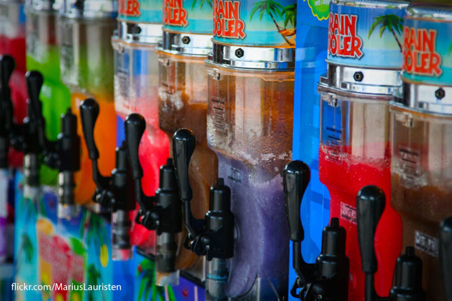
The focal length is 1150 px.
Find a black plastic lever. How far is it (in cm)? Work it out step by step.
Position in the image: (293, 207)
Endpoints: (294, 161), (301, 286)
Apparent size = sqrt((301 - 294)**2 + (286 - 161)**2) = 125 px
Actual size ~ 16.8 cm
Depth = focal length * actual size / apparent size = 1150 * 16.8 / 125 = 154.6 cm
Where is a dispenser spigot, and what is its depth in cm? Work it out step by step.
Position in the image: (156, 206)
Endpoints: (135, 113), (175, 284)
Apparent size = sqrt((175 - 135)**2 + (284 - 113)**2) = 176 px
Actual size ~ 28.0 cm
Depth = focal length * actual size / apparent size = 1150 * 28.0 / 176 = 183.0 cm
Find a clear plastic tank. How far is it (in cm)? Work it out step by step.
Position in the image: (90, 83)
Endpoints: (86, 5), (90, 202)
Apparent size = sqrt((90 - 86)**2 + (202 - 5)**2) = 197 px
Actual size ~ 38.1 cm
Depth = focal length * actual size / apparent size = 1150 * 38.1 / 197 = 222.4 cm
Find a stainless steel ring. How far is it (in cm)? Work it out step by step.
Position in the image: (251, 57)
Endpoints: (207, 55), (294, 59)
Apparent size = sqrt((294 - 207)**2 + (59 - 55)**2) = 87 px
Actual size ~ 12.5 cm
Depth = focal length * actual size / apparent size = 1150 * 12.5 / 87 = 165.2 cm
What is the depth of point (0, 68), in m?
2.406
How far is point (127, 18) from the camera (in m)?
1.986
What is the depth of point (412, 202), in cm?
141.0
